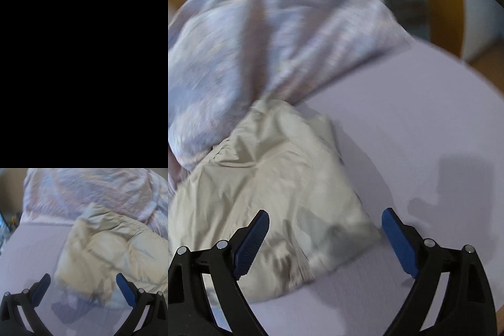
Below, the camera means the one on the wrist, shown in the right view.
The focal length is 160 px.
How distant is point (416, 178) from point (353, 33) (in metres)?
0.248

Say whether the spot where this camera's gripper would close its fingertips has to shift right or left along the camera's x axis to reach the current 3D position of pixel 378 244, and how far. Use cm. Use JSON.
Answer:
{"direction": "right", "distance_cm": 5.4}

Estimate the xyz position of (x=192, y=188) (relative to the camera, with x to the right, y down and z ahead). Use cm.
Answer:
(-20.9, 3.1, 16.1)

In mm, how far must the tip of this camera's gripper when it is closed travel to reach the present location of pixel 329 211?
7

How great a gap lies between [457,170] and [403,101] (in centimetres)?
12.0

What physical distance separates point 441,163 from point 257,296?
27.5 centimetres

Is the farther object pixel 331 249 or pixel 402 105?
pixel 402 105

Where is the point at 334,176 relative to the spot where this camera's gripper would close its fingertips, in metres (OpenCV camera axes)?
(0.006, -0.029, 0.018)

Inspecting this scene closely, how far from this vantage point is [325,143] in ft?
0.558

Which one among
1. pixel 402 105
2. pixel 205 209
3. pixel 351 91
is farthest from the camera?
pixel 351 91

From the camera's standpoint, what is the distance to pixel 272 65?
7.98 inches

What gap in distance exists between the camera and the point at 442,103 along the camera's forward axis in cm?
17.9

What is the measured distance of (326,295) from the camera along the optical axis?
14.8 centimetres

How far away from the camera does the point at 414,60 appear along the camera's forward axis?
0.723 feet

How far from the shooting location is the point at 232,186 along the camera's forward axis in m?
0.177

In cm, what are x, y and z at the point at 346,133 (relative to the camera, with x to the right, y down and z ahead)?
(1.5, -4.8, 21.4)

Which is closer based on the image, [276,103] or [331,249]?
[331,249]

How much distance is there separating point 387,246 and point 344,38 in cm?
30.9

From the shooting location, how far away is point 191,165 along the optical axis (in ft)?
0.764

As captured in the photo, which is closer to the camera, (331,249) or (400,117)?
(331,249)

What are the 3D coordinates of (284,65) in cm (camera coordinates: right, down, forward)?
(-7.9, -16.4, 20.5)

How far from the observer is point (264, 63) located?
0.197 m

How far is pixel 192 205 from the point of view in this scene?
152 millimetres

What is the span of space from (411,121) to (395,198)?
103 millimetres

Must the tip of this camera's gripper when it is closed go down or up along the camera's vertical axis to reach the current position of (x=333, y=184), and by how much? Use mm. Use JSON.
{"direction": "up", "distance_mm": 22}

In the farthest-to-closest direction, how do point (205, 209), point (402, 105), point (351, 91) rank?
point (351, 91), point (402, 105), point (205, 209)

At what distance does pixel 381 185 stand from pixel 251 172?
163mm
